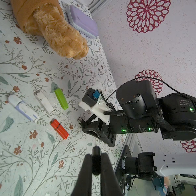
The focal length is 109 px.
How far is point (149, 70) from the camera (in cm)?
66.3
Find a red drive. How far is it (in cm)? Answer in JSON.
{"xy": [59, 129], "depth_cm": 28.1}
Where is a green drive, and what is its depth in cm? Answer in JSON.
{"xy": [61, 99], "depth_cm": 31.1}
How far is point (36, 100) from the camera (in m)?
0.261
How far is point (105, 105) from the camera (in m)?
0.285
